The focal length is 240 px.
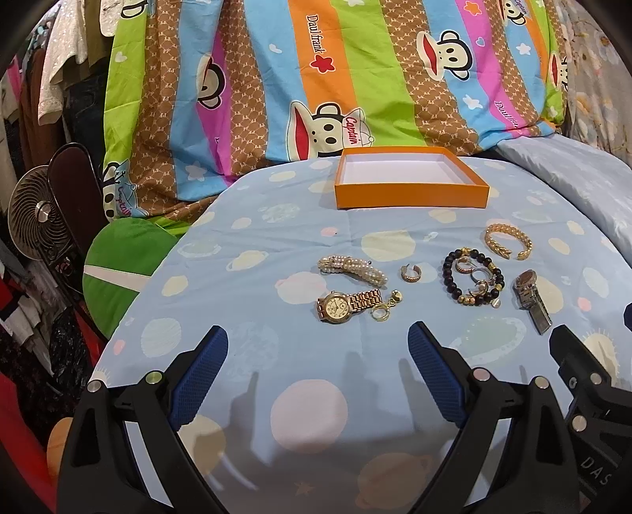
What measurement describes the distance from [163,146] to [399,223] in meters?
0.571

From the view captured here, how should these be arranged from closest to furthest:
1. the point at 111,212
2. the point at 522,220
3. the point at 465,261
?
the point at 465,261, the point at 522,220, the point at 111,212

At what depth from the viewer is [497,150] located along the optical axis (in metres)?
0.441

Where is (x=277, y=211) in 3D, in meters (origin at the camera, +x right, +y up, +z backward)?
(-0.053, 0.064, -0.331)

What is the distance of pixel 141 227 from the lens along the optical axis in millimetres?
434

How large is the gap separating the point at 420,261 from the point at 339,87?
0.538 meters

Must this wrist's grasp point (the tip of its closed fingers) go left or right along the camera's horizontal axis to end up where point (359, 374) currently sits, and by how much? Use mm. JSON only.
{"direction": "right", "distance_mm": 27}

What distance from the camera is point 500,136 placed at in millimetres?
437

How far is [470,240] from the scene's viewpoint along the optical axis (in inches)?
8.51

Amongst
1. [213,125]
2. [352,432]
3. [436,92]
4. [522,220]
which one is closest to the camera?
[352,432]

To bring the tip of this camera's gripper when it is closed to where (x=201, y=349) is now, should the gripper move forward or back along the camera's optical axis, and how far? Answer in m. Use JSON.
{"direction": "back", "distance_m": 0.043}

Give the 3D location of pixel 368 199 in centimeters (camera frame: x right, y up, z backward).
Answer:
(6.5, 7.2, -29.1)

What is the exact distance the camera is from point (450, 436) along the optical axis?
3.61 inches

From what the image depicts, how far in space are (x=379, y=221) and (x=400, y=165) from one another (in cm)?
21.4

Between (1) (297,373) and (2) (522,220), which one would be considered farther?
(2) (522,220)

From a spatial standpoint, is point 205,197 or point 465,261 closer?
point 465,261

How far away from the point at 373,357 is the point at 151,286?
0.256 meters

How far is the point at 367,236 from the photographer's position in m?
0.251

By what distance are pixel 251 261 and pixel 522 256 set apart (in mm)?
284

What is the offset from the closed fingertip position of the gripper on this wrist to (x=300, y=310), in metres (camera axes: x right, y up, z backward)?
(-0.012, -0.007, -0.058)

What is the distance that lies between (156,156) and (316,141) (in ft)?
1.367

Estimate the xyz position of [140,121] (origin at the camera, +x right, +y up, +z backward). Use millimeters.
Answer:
(-424, 329, -402)

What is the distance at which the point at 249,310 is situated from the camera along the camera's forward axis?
0.196m

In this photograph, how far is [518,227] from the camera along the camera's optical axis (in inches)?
8.63

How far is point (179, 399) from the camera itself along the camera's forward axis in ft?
0.202

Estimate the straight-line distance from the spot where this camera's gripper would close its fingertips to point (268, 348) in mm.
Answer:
57

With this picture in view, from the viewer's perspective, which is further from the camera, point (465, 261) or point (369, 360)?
point (465, 261)
